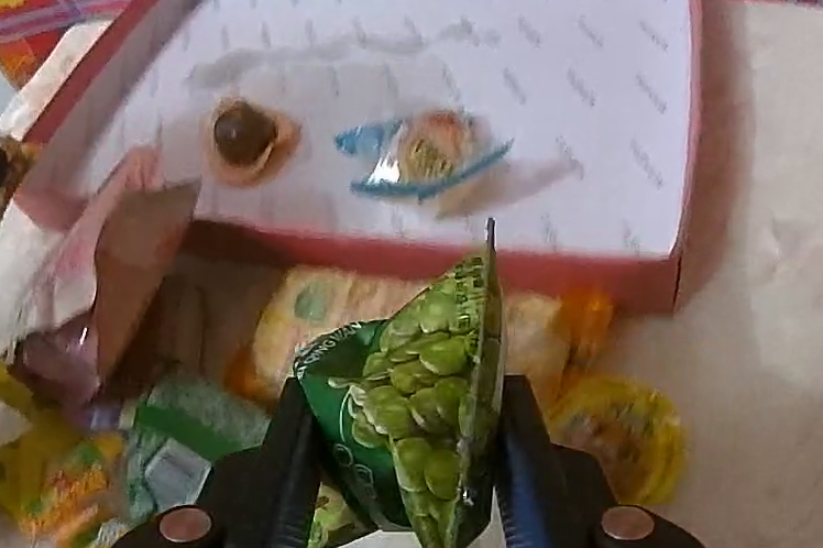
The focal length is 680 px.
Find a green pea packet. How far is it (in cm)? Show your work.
Pixel: (399, 394)
Endpoints: (307, 398), (500, 398)
Size in the image = 500 - 307 = 193 px
Physical size ≈ 3.1 cm
Depth = focal length · physical size / size in the image = 680 · 3.1 / 193 = 10.9 cm
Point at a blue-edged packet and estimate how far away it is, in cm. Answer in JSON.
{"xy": [424, 155], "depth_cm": 20.8}
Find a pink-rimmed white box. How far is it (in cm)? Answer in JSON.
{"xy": [559, 31], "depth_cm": 27.3}
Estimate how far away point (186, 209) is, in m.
0.19
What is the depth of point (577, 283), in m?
0.18
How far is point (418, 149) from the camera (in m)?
0.21
